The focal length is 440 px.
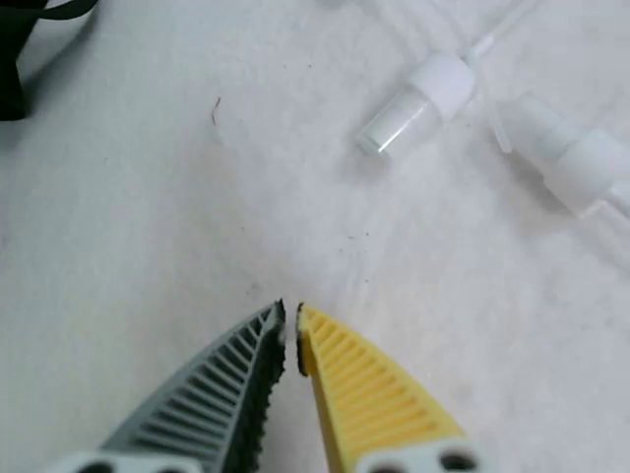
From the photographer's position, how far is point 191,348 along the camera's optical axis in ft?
0.574

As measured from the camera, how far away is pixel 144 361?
0.178 meters

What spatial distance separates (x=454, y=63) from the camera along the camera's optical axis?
0.174 m

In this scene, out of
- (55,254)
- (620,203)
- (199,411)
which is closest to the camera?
(199,411)

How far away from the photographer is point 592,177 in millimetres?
136

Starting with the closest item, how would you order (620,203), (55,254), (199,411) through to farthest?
1. (199,411)
2. (620,203)
3. (55,254)

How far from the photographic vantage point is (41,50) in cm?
25.0

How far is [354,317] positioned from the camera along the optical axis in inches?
6.40

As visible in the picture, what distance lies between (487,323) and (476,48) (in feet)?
0.368

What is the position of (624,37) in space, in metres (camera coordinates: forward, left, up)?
(0.169, -0.119, 0.076)

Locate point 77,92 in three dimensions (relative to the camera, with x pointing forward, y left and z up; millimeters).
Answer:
(233, 124, 76)

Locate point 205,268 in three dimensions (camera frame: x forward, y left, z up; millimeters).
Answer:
(184, 45, -13)

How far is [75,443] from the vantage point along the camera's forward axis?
0.175 meters

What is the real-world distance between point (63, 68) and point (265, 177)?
142 mm

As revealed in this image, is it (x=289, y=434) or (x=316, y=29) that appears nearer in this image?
(x=289, y=434)

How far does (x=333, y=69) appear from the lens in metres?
0.199

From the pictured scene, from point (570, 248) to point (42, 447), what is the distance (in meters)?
0.213

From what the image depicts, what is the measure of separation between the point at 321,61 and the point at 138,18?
11.1cm

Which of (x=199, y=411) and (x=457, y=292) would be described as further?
(x=457, y=292)

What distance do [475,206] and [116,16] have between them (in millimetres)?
215

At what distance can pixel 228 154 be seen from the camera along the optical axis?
19.8 cm
